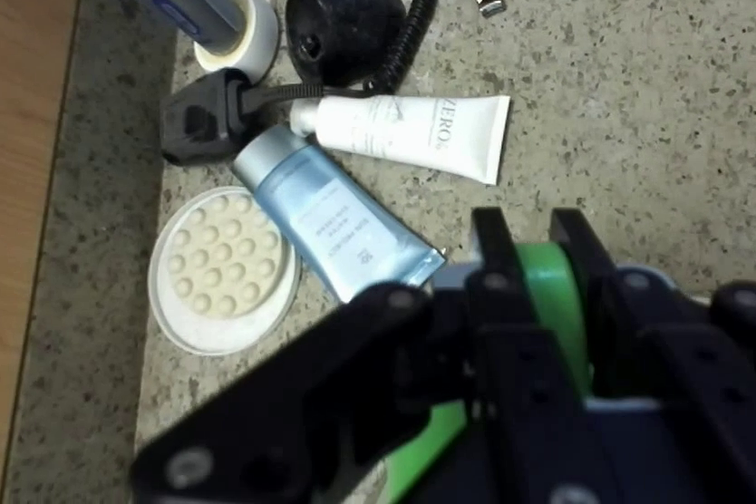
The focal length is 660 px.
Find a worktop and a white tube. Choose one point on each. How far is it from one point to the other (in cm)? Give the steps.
Worktop: pixel (634, 124), depth ≈ 32.1 cm
White tube: pixel (407, 132), depth ≈ 33.3 cm
Difference across the image ≈ 10.9 cm
Depth difference = 33.3 - 32.1 = 1.2 cm
Straight-line distance = √(difference across the image² + depth difference²) = √(10.9² + 1.2²) = 11.0 cm
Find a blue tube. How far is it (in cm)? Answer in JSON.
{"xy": [344, 213], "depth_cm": 33.7}
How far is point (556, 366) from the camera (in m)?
0.096
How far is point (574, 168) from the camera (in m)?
0.325
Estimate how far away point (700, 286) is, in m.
0.294
